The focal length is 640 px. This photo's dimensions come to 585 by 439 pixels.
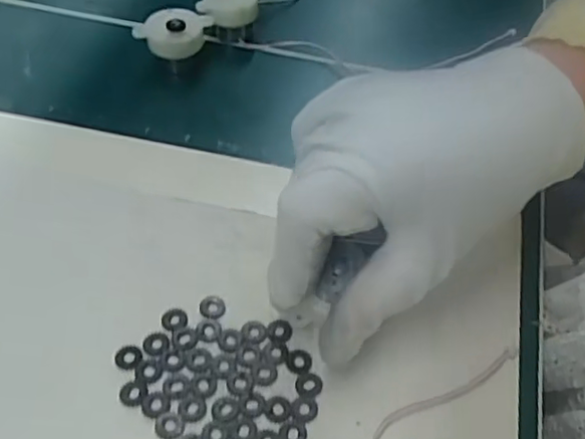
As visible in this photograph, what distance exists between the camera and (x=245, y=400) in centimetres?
25.1

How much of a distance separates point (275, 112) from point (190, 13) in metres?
0.08

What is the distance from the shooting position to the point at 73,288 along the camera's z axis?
284 mm

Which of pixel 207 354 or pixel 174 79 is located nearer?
pixel 207 354

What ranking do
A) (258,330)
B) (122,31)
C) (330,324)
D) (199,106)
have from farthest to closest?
1. (122,31)
2. (199,106)
3. (258,330)
4. (330,324)

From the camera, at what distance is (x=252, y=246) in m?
0.30

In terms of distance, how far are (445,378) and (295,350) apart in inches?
2.44

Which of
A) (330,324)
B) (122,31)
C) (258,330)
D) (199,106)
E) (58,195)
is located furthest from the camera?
(122,31)

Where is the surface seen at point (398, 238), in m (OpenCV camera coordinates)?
(0.040, 0.007, 0.238)

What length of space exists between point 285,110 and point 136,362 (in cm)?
17.0

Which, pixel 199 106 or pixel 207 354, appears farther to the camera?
pixel 199 106

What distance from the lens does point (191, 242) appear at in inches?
11.81

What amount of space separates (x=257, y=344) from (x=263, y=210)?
0.07 m

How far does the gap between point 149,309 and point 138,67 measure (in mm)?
175

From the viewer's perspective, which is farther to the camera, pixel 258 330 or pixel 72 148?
pixel 72 148

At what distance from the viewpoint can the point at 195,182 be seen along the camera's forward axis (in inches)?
12.84

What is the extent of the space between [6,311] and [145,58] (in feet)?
0.58

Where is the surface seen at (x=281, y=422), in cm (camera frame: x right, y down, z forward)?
(-0.4, 7.8, 24.6)

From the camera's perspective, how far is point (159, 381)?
0.833 feet

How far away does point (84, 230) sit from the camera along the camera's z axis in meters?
0.30

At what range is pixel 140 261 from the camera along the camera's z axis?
294 millimetres

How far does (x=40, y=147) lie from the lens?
1.108 feet

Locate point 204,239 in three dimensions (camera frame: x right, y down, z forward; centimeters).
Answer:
(-4.1, 0.9, 30.1)
